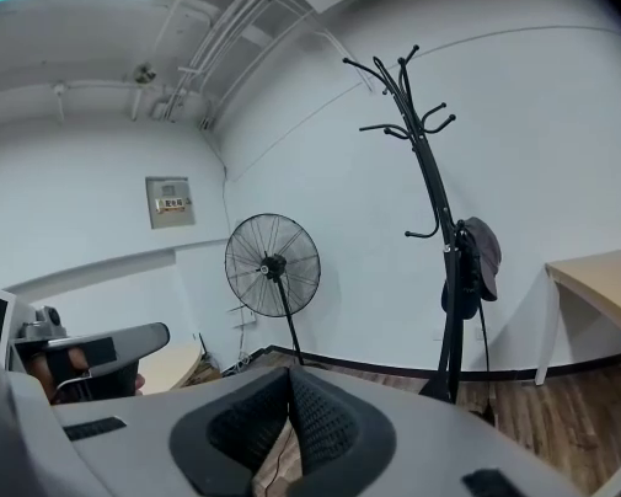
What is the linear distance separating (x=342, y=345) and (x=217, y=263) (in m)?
1.56

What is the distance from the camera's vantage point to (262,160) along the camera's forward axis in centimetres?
179.4

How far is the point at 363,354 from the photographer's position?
1407 mm

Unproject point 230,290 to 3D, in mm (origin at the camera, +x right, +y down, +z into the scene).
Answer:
(-906, 472, 1953)

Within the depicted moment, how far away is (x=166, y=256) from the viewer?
1.58m

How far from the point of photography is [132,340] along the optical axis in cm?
10.2

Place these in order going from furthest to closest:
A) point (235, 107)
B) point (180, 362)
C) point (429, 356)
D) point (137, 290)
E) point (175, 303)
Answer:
point (235, 107)
point (175, 303)
point (137, 290)
point (429, 356)
point (180, 362)

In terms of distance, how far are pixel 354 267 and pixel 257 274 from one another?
766mm

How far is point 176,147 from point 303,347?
2.71 m

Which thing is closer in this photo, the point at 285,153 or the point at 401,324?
the point at 401,324

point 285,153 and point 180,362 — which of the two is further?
point 285,153

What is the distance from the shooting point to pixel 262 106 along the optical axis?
5.571ft

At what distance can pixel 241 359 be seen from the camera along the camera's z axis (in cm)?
183.4

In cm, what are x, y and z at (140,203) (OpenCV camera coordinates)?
(-159.9, -49.0, 137.0)

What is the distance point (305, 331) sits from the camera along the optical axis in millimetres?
1754

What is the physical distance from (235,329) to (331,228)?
153.1 cm

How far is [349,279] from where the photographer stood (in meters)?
1.43

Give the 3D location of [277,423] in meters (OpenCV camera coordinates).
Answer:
(-0.016, 0.099, 0.077)

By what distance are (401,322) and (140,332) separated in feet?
4.73

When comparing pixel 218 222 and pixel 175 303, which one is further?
pixel 218 222

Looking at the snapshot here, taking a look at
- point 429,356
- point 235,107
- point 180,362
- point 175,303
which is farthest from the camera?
point 235,107

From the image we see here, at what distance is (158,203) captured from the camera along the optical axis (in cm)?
150.6

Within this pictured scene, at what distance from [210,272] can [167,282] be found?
0.47m
